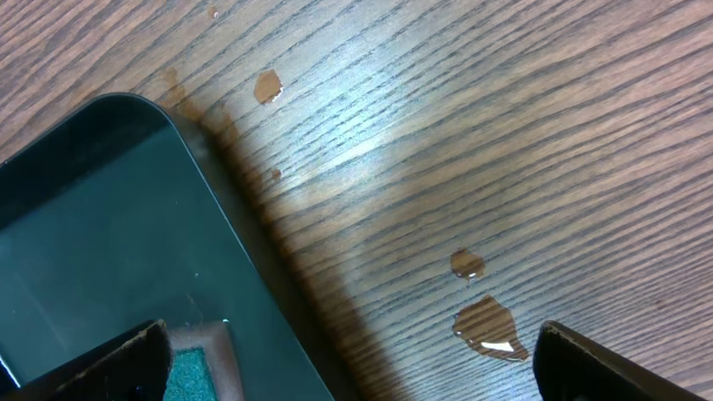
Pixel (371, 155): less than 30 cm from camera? yes
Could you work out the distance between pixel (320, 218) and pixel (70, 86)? 13.8 cm
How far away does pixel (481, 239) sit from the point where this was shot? 17.2 cm
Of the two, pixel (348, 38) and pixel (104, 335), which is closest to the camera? pixel (348, 38)
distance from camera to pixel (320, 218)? 17.8 cm
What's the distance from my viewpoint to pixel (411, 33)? 16.2 cm
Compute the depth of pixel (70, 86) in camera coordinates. 18.1 cm
